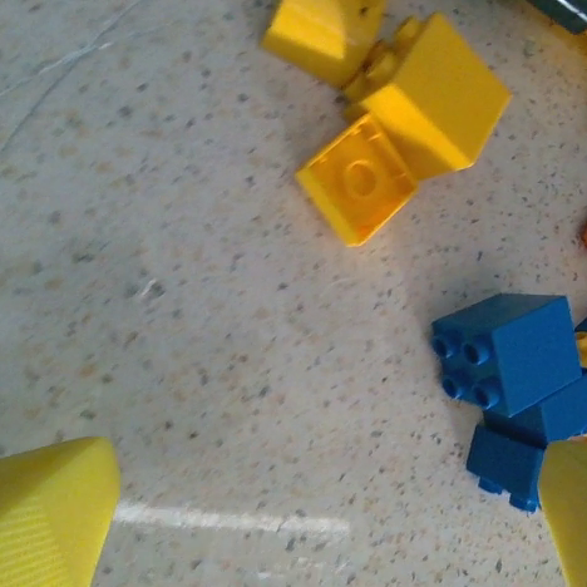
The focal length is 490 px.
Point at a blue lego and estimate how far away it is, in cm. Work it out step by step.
Location: (506, 349)
Edge pixels: (443, 371), (573, 337)
Size in pixels = √((573 − 443)² + (371 − 337)²) = 134 px
Actual size ≈ 4.8 cm
Distance = focal length × actual size / size in pixels = 490 × 4.8 / 134 = 17.6 cm
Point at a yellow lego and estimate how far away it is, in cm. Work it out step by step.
Location: (437, 98)
Edge pixels: (374, 48), (485, 145)
Size in pixels = √((485 − 374)² + (145 − 48)²) = 147 px
Actual size ≈ 4.9 cm
Distance = focal length × actual size / size in pixels = 490 × 4.9 / 147 = 16.3 cm
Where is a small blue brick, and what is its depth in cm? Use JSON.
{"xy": [567, 412], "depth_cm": 17.7}
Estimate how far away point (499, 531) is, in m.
0.206
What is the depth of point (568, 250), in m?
0.222
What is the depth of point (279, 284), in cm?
16.2
